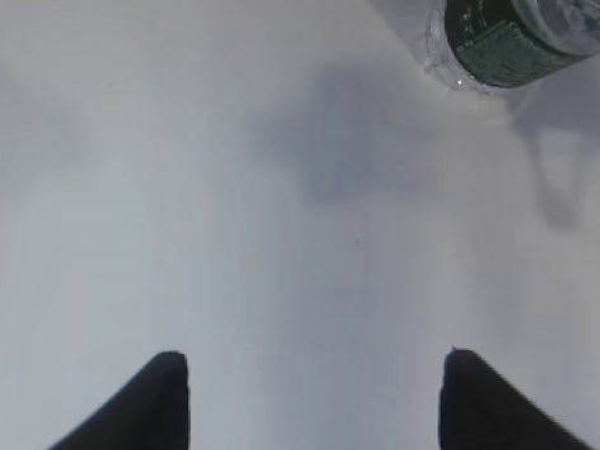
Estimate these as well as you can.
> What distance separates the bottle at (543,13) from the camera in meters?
0.229 metres
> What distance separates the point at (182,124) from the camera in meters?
0.292 metres
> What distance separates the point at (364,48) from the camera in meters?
0.311 metres
